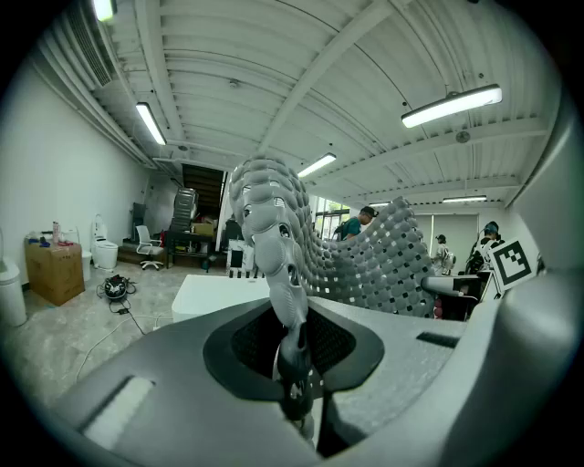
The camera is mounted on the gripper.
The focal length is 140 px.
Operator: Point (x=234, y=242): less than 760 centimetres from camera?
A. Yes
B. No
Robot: A
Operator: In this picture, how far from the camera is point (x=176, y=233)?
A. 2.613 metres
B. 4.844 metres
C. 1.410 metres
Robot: A
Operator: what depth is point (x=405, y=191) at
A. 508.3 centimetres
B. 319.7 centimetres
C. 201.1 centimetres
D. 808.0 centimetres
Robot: B
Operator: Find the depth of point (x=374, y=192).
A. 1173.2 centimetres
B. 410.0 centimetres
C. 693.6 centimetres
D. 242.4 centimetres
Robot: B
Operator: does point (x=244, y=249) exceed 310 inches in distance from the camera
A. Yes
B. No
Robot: B
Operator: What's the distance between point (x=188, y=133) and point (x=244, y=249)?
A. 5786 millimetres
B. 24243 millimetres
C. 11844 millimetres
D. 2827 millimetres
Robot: D
